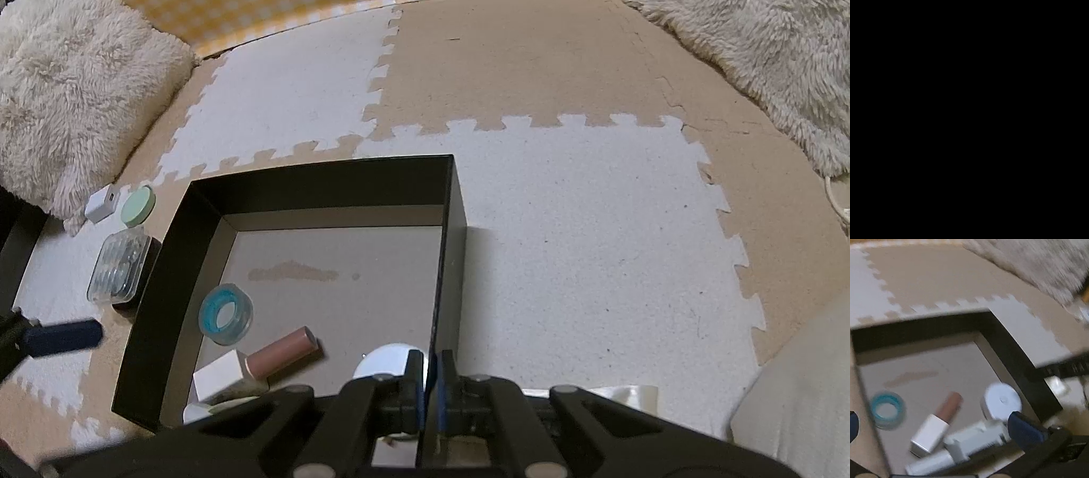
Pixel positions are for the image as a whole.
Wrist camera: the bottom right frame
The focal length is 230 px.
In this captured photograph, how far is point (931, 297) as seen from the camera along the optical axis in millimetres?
423

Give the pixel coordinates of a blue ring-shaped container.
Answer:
(888, 409)

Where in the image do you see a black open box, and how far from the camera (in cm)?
[921,324], 28.0 cm

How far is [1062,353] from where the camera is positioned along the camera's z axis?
435 millimetres

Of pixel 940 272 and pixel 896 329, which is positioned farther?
pixel 940 272

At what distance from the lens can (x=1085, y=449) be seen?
74 mm

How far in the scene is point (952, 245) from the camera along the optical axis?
0.644 metres

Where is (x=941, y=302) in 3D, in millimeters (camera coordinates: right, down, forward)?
(-51, -107, 421)

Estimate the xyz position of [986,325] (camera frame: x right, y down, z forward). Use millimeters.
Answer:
(25, -48, 333)

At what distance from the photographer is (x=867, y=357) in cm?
26.9

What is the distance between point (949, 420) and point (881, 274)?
1.155 feet

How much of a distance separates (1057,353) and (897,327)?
0.314 metres

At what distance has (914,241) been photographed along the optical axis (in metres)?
0.575

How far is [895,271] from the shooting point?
1.484ft

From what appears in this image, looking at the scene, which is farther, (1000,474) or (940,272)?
(940,272)

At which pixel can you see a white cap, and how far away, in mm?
(938, 426), 222 mm

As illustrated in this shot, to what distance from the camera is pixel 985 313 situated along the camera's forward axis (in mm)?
323

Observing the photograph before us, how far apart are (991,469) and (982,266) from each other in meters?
0.518

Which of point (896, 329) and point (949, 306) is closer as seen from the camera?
point (896, 329)

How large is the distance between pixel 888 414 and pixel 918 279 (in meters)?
0.316
